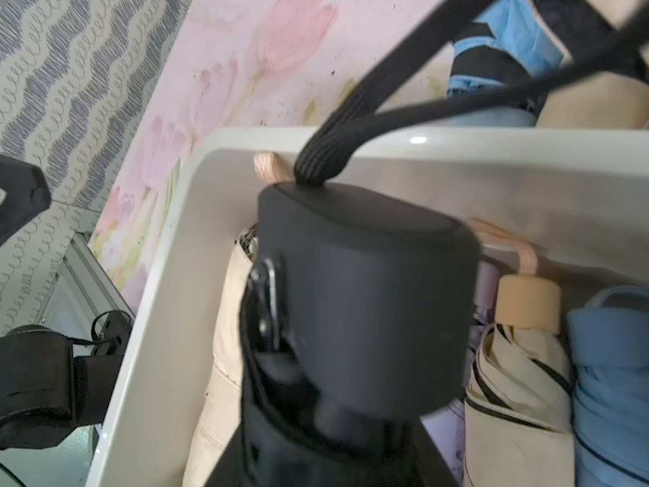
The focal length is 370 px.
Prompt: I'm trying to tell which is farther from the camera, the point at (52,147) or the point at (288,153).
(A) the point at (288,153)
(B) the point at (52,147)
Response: B

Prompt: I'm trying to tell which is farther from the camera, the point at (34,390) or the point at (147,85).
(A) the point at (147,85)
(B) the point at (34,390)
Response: A

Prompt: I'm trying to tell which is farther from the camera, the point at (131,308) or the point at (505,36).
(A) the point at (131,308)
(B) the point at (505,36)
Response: A

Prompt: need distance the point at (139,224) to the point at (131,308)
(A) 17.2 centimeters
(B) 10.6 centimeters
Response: B

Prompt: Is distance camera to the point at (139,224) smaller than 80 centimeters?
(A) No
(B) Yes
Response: B

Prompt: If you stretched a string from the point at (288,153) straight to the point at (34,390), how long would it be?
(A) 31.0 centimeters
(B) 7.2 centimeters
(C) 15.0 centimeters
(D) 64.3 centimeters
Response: A

